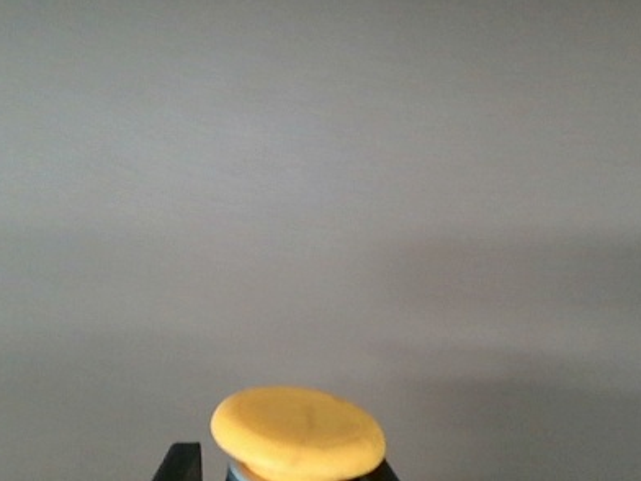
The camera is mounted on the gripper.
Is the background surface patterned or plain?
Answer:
Plain, with soft shadows
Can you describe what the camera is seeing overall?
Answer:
Most of the view is a plain grey surface with soft, blurry patches of light and shadow. Near the bottom edge there is a bright yellow object, with dark parts beside and beneath it.
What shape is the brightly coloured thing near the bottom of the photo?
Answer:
It is a rounded, flattened shape, like a thick oval disc.
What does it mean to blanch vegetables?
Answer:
Boil briefly, then cool in ice water
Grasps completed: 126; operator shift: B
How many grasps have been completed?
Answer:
126 grasps
What is the depth value of point (22, 103)? (Unit: centimetres) Don't use digits.
Answer:
Thirty centimetres
